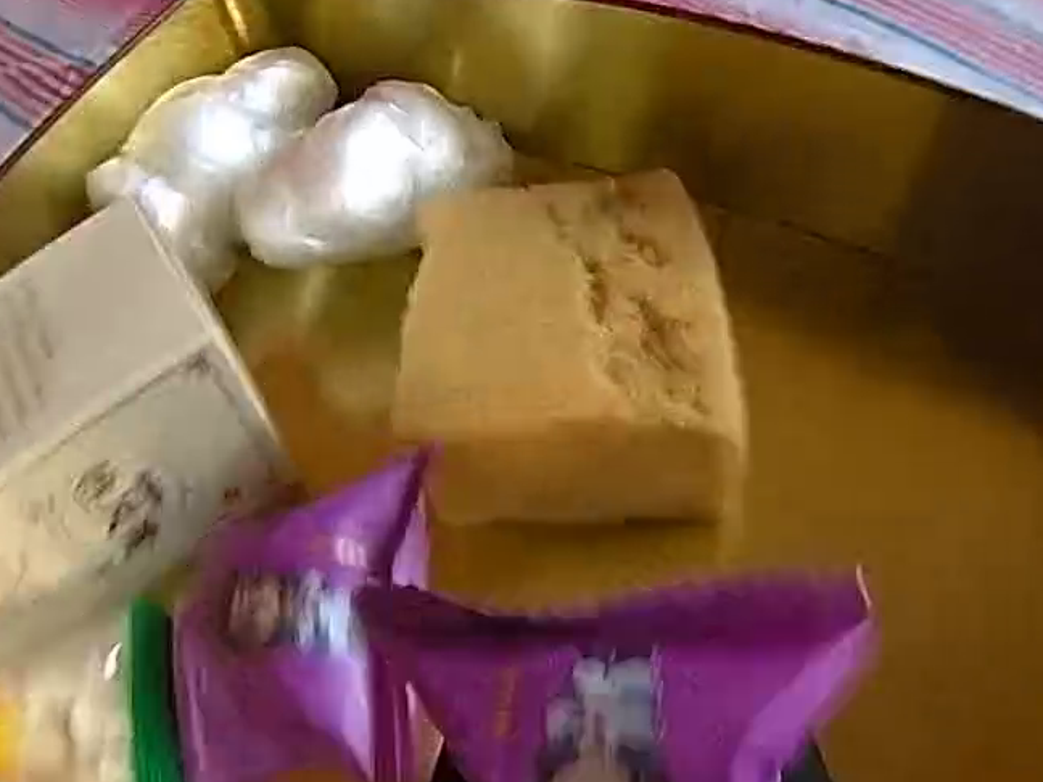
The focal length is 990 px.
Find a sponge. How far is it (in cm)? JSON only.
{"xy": [565, 332], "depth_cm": 17.1}
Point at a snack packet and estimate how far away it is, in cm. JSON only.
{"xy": [39, 781], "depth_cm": 14.0}
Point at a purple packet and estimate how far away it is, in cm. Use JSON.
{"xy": [628, 737], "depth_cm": 9.4}
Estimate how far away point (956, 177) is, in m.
0.191
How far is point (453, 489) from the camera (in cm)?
17.4
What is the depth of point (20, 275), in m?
0.163
